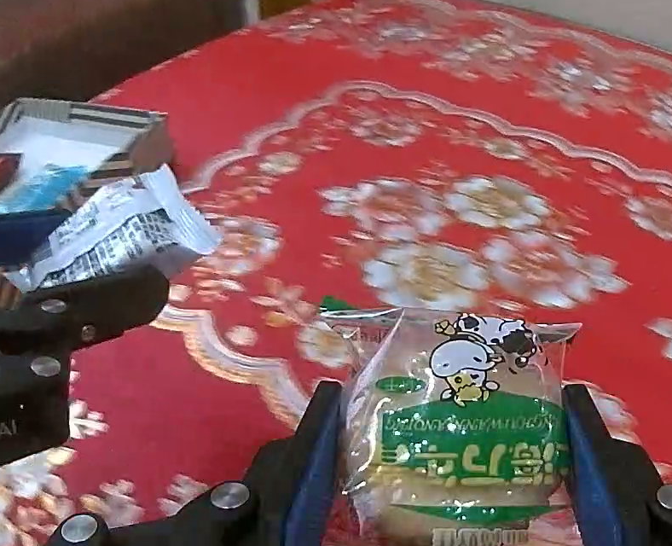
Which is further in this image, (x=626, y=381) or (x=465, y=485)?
(x=626, y=381)

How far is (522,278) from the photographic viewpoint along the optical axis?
0.834 ft

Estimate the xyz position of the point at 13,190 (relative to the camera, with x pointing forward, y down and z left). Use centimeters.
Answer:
(36.7, -6.4, 26.8)

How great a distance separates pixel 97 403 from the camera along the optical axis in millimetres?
225

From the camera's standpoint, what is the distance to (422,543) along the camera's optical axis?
0.088m

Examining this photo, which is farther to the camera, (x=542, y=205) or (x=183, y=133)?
(x=183, y=133)

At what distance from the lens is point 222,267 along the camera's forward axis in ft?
0.919

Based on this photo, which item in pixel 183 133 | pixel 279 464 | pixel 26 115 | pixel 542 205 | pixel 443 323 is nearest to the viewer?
pixel 279 464

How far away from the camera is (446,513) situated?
0.091 m

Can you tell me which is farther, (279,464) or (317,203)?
(317,203)

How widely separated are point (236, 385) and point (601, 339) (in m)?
0.168

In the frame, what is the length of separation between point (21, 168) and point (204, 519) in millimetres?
425

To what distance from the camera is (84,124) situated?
39.0cm

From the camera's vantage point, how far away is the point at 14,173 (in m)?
0.375

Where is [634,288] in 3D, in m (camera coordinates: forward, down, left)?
(0.240, 0.008, -0.153)

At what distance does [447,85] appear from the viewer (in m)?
0.421

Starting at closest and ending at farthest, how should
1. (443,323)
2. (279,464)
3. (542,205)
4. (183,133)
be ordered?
(279,464) → (443,323) → (542,205) → (183,133)

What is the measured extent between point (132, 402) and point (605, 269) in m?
0.247

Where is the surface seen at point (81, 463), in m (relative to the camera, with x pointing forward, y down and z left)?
(0.202, 0.081, 0.116)

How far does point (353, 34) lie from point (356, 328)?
1.628 ft

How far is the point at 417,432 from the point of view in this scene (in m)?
0.101

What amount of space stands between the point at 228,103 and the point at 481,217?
25.2cm

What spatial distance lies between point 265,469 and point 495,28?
1.892 ft
